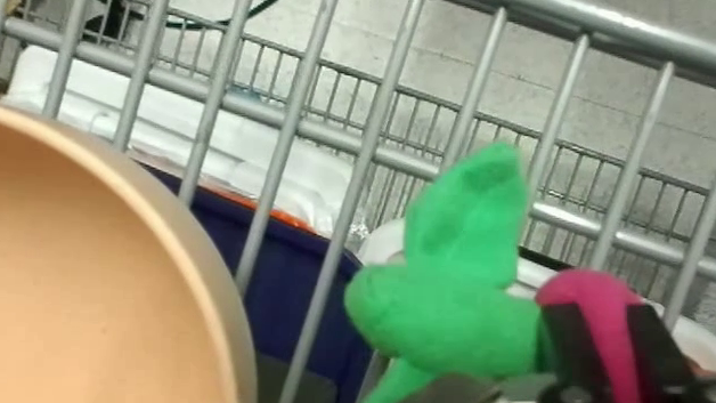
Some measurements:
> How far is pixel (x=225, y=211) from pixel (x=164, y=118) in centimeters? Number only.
10.5
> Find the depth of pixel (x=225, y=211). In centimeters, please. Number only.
60.8
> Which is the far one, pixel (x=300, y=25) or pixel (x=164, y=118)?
pixel (x=300, y=25)
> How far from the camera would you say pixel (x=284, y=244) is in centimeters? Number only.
59.8
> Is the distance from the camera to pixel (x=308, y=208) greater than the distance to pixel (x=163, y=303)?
yes
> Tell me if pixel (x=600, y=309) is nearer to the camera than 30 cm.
yes
